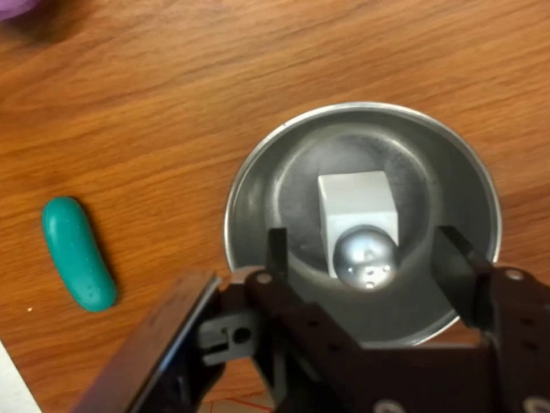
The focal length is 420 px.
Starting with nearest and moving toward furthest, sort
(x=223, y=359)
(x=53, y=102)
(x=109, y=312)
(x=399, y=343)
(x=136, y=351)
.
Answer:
(x=136, y=351) < (x=223, y=359) < (x=399, y=343) < (x=53, y=102) < (x=109, y=312)

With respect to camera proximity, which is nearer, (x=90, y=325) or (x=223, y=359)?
(x=223, y=359)

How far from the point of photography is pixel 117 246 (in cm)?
26.1

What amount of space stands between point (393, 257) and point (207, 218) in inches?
4.66

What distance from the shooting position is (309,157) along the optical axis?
0.755ft

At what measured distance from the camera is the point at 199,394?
110 millimetres

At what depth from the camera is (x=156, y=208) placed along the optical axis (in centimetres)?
25.0

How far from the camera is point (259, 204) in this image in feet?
0.750

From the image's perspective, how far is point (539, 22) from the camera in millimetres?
197

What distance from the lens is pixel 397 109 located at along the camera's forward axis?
16.7 centimetres

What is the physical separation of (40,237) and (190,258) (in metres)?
0.093

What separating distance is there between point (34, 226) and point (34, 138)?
0.179 feet

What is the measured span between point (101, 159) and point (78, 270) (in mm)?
64

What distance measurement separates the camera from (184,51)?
0.722 ft

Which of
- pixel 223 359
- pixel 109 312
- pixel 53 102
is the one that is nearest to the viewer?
pixel 223 359

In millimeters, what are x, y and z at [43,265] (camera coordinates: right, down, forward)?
(-145, 37, 270)

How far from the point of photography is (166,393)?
0.277ft

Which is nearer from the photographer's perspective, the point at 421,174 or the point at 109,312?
the point at 421,174

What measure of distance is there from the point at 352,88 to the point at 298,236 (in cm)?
8.7

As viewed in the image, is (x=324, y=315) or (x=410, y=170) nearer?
(x=324, y=315)

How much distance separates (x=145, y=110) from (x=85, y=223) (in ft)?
0.241

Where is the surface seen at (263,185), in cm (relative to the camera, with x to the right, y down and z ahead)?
(-0.6, -1.1, 22.7)

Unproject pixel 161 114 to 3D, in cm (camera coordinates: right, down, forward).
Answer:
(-6.1, -5.0, 23.2)
